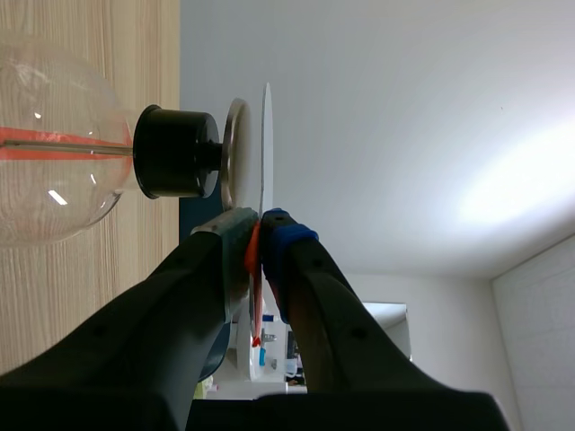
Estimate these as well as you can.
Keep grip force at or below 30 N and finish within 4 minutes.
Roughly how far is the spot at column 175, row 151 from the surface at column 239, row 349 in the actual scene? Answer in mm. 2270 millimeters
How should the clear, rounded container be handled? Gently, without squeezing it hard.
The surface at column 56, row 275 and the surface at column 239, row 349: which is further from the camera? the surface at column 239, row 349
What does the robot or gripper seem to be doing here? It seems to be handling a thin, pale, blade-like item next to a clear, rounded container with a black part.
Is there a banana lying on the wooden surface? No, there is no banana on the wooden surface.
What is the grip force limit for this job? 30 N
